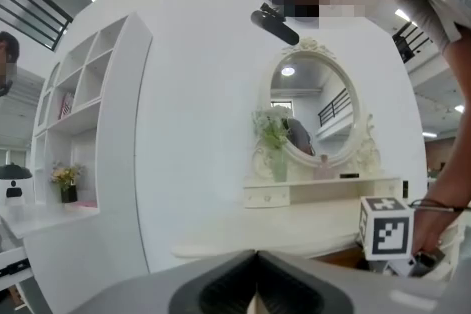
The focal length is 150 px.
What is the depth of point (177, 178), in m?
0.722
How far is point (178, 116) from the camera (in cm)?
71.5
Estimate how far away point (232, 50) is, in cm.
69.5
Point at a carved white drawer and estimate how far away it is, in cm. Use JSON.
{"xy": [256, 196], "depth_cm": 54.8}
